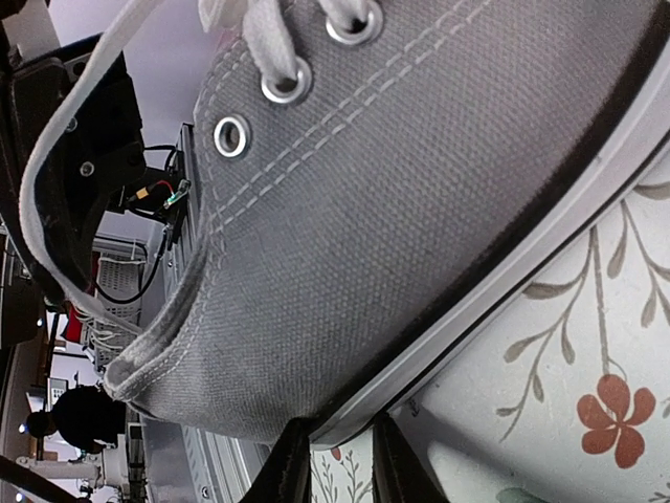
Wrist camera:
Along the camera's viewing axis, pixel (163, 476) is 14.5 inches out.
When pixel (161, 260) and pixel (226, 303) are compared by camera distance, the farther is pixel (161, 260).
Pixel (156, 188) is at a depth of 17.1 inches.
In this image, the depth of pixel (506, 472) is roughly 2.6 inches.
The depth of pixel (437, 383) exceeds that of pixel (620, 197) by 1.3 inches.
